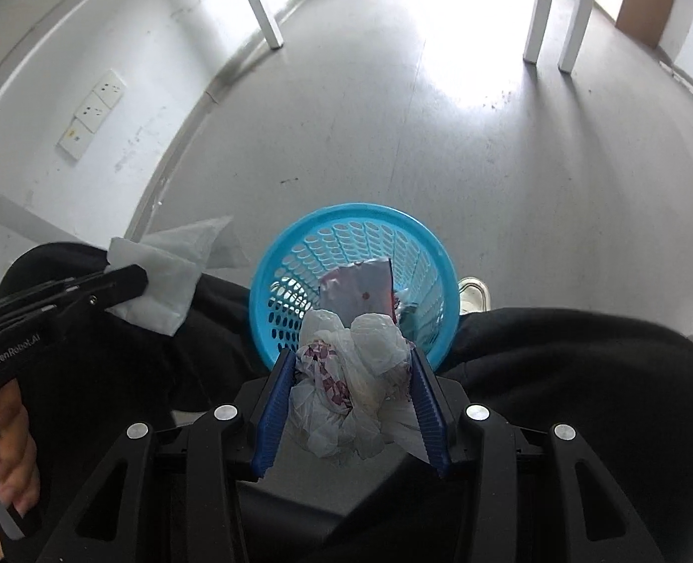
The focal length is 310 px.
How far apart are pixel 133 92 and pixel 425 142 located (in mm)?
858

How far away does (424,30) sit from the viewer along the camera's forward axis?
2.931ft

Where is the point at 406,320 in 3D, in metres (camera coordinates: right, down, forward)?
(0.116, 0.076, 0.585)

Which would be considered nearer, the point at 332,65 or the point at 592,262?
the point at 592,262

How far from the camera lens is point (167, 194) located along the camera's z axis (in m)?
0.847

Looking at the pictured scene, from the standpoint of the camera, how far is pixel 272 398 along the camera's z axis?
91mm

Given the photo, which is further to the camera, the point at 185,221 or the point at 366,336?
the point at 185,221

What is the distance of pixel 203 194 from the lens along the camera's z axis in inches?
32.02

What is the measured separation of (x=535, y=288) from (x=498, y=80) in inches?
27.76

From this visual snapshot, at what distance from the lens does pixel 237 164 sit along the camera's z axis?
82.0 cm

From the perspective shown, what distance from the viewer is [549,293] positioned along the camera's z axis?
1.837 ft

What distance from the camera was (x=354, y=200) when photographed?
2.333ft

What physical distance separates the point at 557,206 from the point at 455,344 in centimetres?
54.3

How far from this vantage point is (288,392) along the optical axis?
0.361 feet

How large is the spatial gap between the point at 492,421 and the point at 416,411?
0.115ft

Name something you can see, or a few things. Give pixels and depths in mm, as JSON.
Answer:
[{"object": "blue basket", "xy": [353, 225], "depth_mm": 445}, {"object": "crumpled plastic bag", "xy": [353, 369], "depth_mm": 111}]

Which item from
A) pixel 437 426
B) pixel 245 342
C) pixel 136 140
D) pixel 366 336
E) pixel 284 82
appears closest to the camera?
pixel 437 426

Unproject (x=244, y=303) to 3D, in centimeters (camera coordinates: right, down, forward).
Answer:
(-14.2, 3.1, 41.2)
